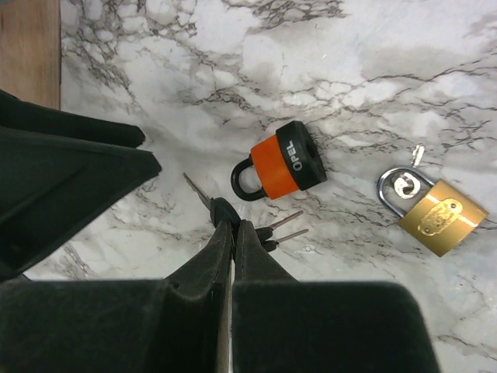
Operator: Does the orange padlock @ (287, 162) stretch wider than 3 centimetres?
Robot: Yes
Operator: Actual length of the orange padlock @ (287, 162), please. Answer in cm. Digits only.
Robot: 7.2
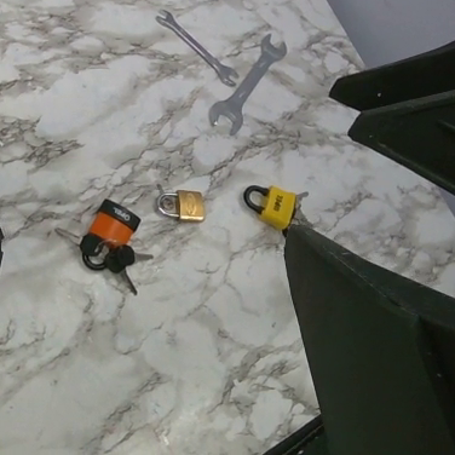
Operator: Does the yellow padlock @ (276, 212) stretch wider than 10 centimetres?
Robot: No
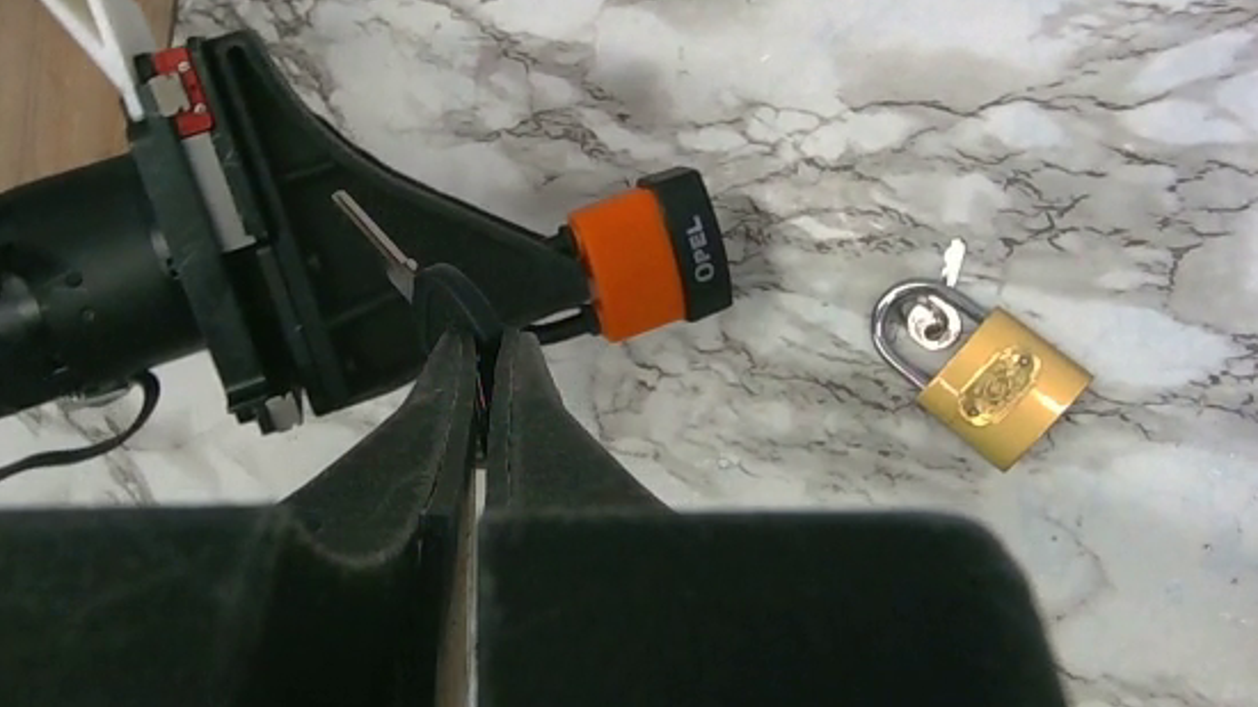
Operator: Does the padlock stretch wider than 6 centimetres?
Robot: No
